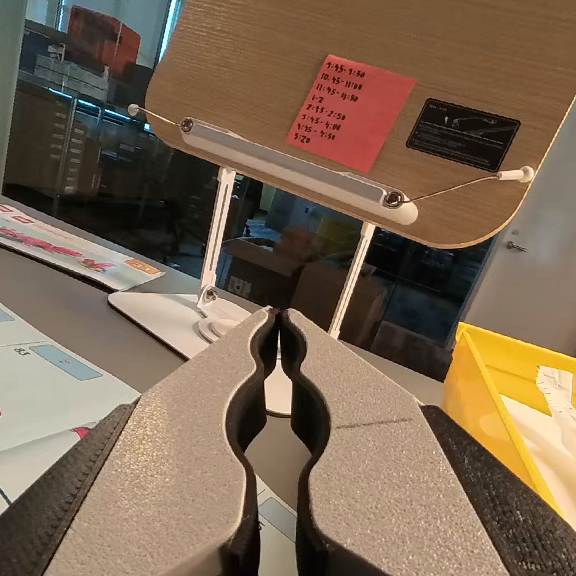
Operator: I want to know how far the spot at (319, 341) is from the camera. Roughly is fine.
Robot: 5 inches
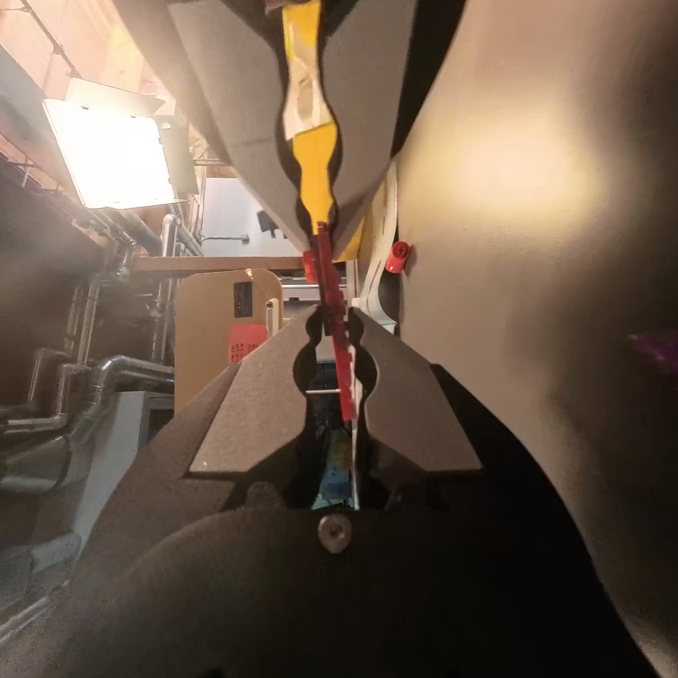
Operator: I want to know how far the spot at (25, 450) is from the camera. Roughly is fine.
Robot: 81 inches
